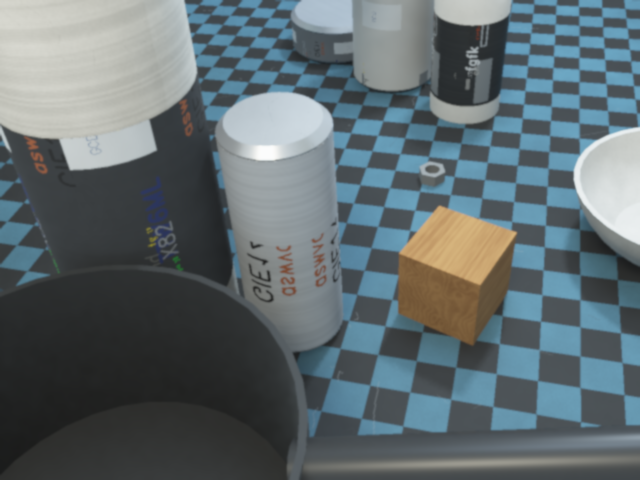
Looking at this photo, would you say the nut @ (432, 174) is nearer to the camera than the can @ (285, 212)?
No
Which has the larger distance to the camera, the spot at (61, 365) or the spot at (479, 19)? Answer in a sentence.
Of the spot at (61, 365) and the spot at (479, 19), the camera is farther from the spot at (479, 19).
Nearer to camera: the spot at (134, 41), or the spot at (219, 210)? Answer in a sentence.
Out of the spot at (134, 41) and the spot at (219, 210), closest to the camera is the spot at (134, 41).
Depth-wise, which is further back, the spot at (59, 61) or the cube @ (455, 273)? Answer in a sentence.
In this photo, of the spot at (59, 61) and the cube @ (455, 273), the more distant one is the cube @ (455, 273).
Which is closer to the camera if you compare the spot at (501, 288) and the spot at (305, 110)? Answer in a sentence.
The nearer to the camera, of the spot at (501, 288) and the spot at (305, 110), is the spot at (305, 110).
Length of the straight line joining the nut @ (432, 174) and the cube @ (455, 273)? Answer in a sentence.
The nut @ (432, 174) and the cube @ (455, 273) are 141 millimetres apart.
